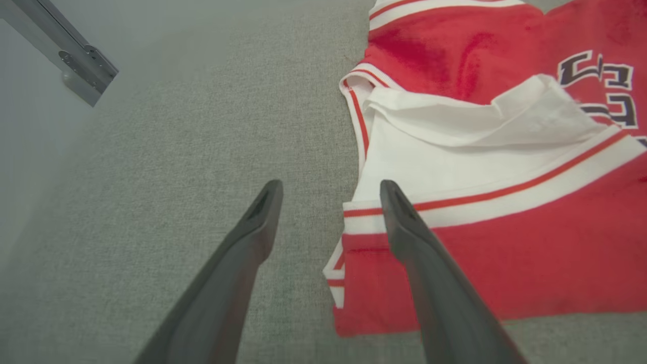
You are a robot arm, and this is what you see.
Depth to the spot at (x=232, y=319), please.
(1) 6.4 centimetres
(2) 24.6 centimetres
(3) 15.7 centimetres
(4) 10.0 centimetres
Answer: 1
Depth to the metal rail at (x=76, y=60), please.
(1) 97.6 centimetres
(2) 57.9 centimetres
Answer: 2
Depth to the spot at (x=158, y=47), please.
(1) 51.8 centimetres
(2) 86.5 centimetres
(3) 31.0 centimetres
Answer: 3
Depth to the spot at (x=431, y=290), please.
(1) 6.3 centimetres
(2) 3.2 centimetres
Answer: 1
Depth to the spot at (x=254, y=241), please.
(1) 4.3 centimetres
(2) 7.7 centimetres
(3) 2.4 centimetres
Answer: 2
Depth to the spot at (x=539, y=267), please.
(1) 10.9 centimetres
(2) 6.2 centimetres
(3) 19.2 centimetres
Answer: 1
